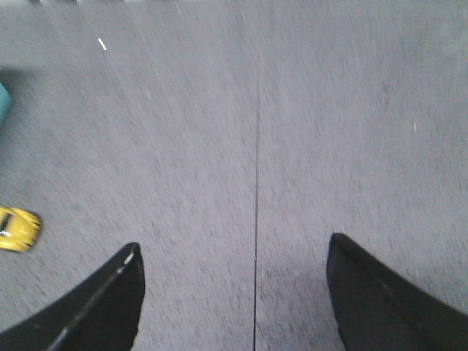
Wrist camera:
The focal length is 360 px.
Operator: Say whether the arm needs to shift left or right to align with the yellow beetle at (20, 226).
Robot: Left, that's it.
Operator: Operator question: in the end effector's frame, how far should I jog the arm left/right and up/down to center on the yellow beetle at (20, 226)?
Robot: It's 0.235 m left and 0.128 m down in the gripper's frame.
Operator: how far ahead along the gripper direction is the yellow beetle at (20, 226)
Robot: The yellow beetle at (20, 226): 0.248 m.
